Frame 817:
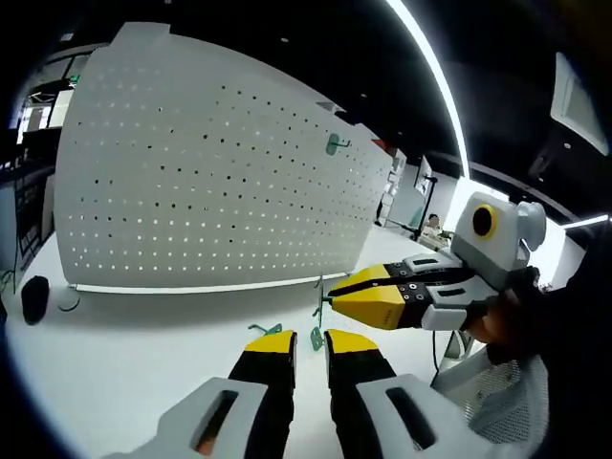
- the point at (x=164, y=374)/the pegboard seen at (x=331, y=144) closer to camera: The point at (x=164, y=374)
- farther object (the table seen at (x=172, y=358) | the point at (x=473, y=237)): The table seen at (x=172, y=358)
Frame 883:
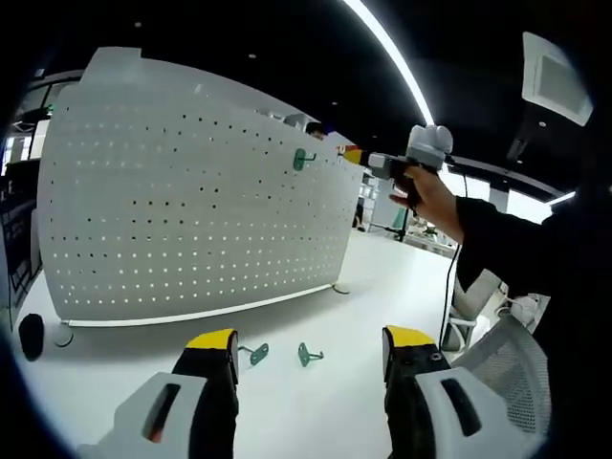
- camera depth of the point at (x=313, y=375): 25 centimeters
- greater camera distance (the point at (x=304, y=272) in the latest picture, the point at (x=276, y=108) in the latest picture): The point at (x=276, y=108) in the latest picture
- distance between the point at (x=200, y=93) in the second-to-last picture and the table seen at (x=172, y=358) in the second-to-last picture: 34 centimeters
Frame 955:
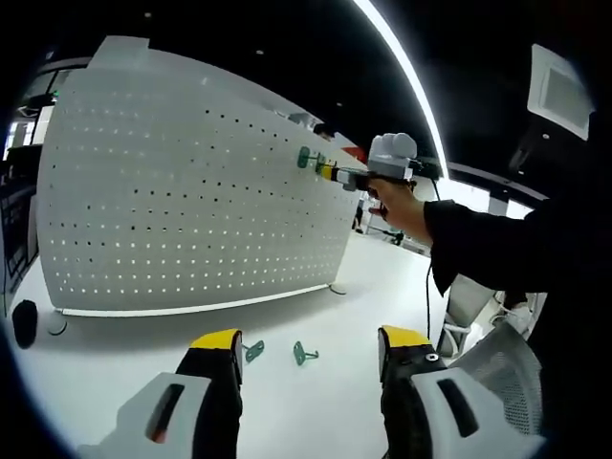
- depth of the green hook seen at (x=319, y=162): 41 centimeters
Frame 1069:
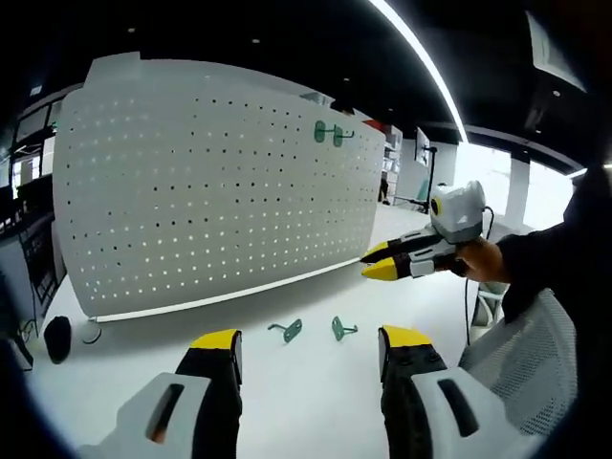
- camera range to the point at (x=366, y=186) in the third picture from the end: 436 centimeters
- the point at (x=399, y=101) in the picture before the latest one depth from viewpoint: 245 centimeters
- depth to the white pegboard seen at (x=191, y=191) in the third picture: 26 centimeters
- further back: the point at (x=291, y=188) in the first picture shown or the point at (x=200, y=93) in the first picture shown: The point at (x=291, y=188) in the first picture shown
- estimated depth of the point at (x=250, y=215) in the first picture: 33 centimeters
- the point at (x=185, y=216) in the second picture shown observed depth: 26 centimeters
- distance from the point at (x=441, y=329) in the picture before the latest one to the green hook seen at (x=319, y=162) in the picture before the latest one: 55 centimeters
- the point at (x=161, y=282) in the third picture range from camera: 26 centimeters
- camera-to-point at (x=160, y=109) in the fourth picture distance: 18 centimeters
